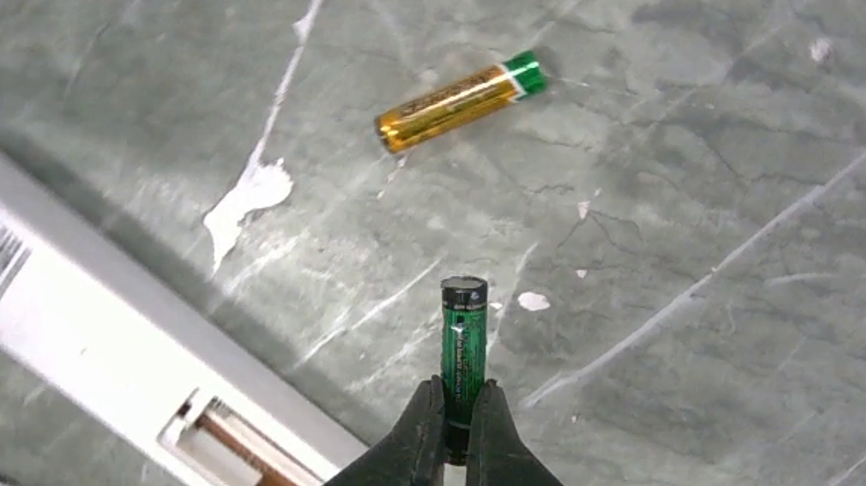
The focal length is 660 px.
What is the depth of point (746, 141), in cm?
16.6
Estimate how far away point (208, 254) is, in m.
0.183
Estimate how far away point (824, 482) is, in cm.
19.6
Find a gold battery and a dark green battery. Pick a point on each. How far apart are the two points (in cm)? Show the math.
Gold battery: at (510, 80), depth ≈ 15.5 cm
Dark green battery: at (465, 292), depth ≈ 13.4 cm
Difference in the image plane ≈ 5.2 cm
Depth difference = 15.5 − 13.4 = 2.1 cm
Distance = √(difference in the image plane² + depth difference²) = √(5.2² + 2.1²) = 5.6 cm
